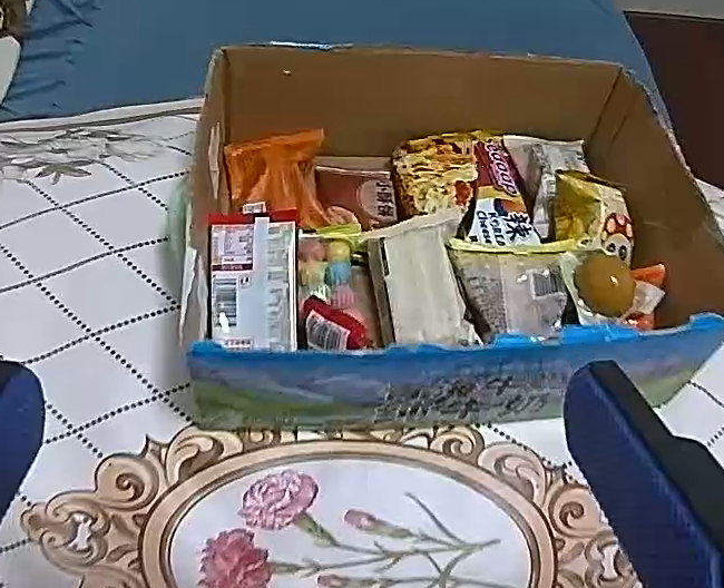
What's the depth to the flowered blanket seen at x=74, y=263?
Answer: 459 mm.
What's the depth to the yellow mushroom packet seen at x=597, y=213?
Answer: 462 mm.
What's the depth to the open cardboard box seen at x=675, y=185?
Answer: 449 mm.
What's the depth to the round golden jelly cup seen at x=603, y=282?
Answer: 417 mm.
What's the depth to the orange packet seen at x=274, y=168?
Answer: 501 mm.
